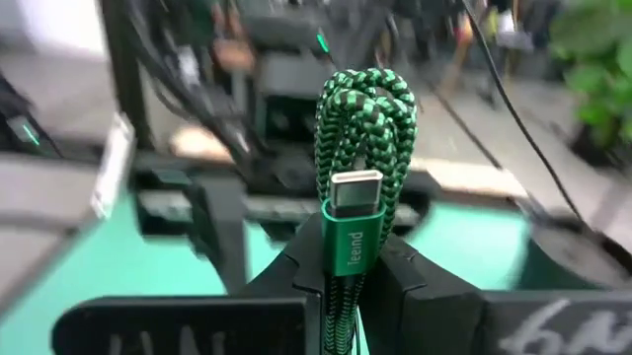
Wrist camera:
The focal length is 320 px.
How far into the scene is the green plug @ <353, 192>, counting from the camera? around 2.6in
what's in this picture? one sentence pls A gripper's black fingers hold a looped green-and-black braided cable with a USB-C style connector, in front of a blurry workspace with a green surface, dark equipment and a plant.
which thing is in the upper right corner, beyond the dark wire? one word Plant
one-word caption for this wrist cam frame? Cable
Give the 3D distance separating the surface at <360, 258> and the surface at <355, 148>. around 1.0in
